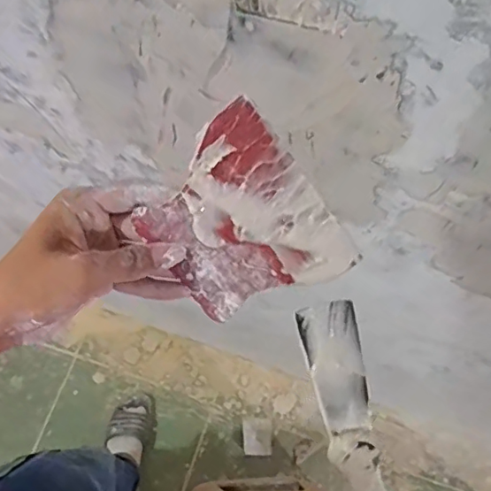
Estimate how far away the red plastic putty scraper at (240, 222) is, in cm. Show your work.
Opposite edges: (217, 113), (338, 276)
Physical span ≈ 12.5 cm
Apparent span = sqrt((338 - 217)^2 + (276 - 113)^2) = 203 px
Focal length ≈ 550 px
Distance = focal length * physical span / apparent span = 550 * 12.5 / 203 = 33.9 cm
